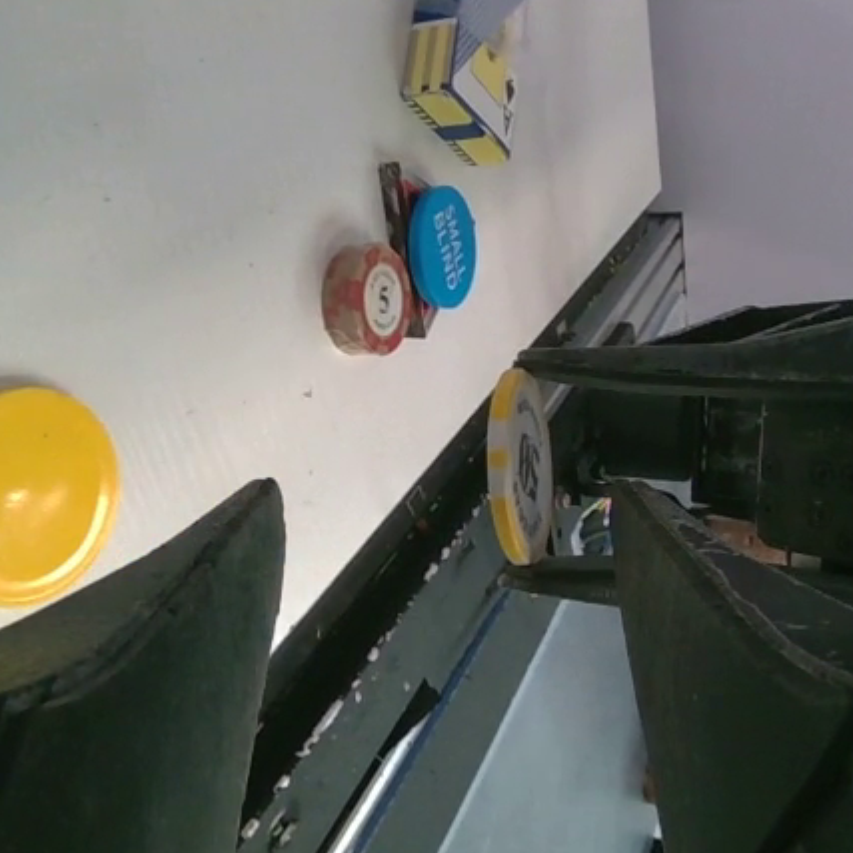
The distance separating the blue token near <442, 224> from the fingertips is 22 cm.
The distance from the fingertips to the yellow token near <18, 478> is 11 cm.
